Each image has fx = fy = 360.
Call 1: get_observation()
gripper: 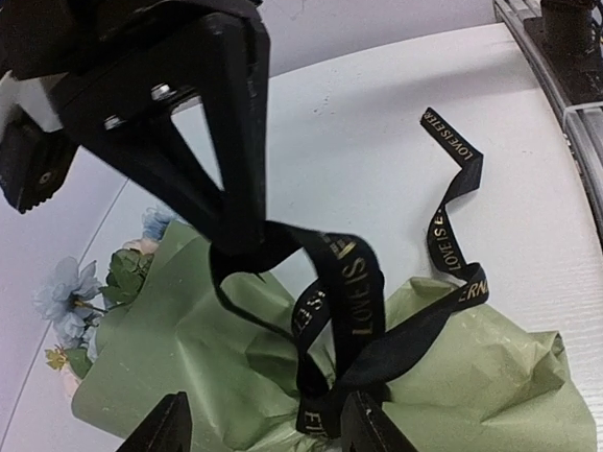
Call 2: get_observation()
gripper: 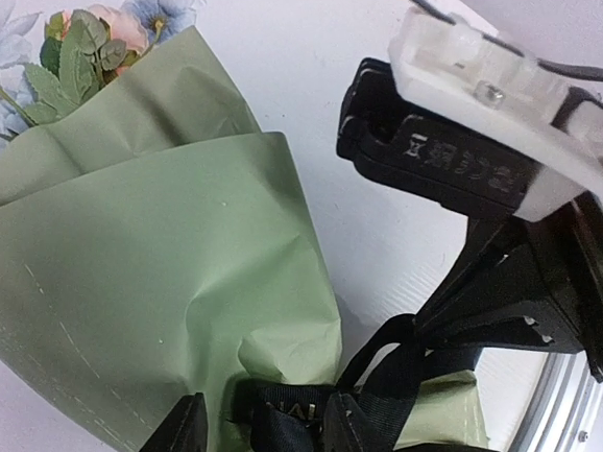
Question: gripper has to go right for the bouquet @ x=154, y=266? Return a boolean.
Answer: False

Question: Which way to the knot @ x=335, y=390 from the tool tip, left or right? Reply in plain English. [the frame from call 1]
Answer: Confirmed: right.

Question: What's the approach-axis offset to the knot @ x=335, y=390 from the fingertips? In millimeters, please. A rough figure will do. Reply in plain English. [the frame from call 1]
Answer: Around 44 mm to go.

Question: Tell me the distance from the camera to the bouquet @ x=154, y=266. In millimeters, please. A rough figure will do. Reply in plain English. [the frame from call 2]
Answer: 106 mm.

